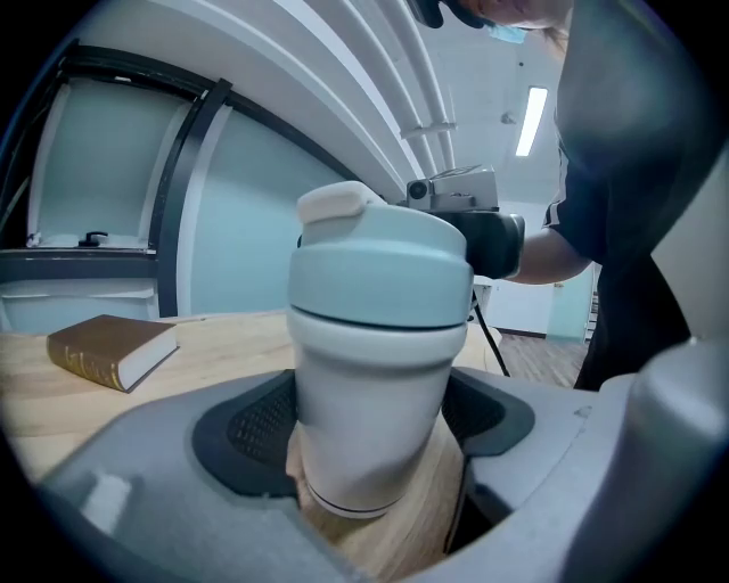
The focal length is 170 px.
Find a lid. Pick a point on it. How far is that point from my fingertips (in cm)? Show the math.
Where the fingertips would meet: at (380, 368), depth ~ 11.0 cm
Lid: at (373, 262), depth ~ 4.6 cm
Ahead = object depth - fingertip depth = 4.6 - 11.0 = -6.4 cm
Right of the fingertips ~ -0.7 cm
Down from the fingertips ~ -6.1 cm
Straight-line distance = sqrt(ahead**2 + right**2 + down**2) = sqrt((-6.4)**2 + (-0.7)**2 + (-6.1)**2) = 8.9 cm
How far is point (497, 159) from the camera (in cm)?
226.2
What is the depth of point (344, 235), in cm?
5.1
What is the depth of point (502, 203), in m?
2.61
